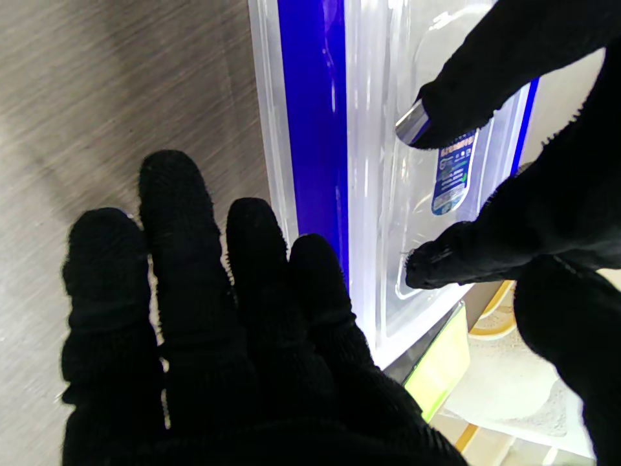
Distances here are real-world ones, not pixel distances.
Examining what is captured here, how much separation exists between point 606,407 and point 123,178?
6.21 inches

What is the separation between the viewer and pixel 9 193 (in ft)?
0.368

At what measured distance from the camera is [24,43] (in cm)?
10.2

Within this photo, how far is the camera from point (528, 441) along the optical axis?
0.430 meters

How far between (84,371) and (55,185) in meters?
0.075

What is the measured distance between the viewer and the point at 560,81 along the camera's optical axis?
0.458 metres

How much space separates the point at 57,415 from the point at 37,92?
0.138 metres

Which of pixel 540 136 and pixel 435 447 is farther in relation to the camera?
pixel 540 136

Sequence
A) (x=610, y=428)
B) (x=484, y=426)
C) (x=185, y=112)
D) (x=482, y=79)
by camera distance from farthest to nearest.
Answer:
(x=484, y=426)
(x=185, y=112)
(x=482, y=79)
(x=610, y=428)

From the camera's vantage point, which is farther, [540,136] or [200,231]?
[540,136]

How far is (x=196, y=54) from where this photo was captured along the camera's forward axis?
140 millimetres

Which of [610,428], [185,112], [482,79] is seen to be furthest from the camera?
[185,112]

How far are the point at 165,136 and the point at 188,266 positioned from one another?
0.260ft

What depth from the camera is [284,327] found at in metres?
0.100

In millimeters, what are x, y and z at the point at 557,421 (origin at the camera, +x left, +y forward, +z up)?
(-284, 426, -217)

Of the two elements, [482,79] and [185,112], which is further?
[185,112]

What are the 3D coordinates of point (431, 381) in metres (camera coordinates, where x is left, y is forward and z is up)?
(-0.106, 0.322, -0.131)

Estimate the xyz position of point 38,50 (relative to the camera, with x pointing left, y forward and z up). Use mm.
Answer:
(87, 105, 58)

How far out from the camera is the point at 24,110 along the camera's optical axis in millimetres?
107

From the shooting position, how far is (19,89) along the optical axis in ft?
0.344

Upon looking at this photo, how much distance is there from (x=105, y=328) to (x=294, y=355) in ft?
0.159

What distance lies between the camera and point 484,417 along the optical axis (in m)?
0.458

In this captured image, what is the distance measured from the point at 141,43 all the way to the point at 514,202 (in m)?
0.138
